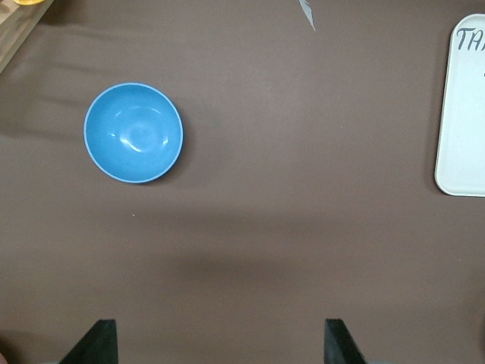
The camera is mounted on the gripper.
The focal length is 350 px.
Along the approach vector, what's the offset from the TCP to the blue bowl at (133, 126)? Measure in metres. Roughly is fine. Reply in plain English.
Estimated 0.36 meters.

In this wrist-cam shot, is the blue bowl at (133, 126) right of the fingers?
no

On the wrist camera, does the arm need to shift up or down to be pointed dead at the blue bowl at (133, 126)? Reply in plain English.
Go up.

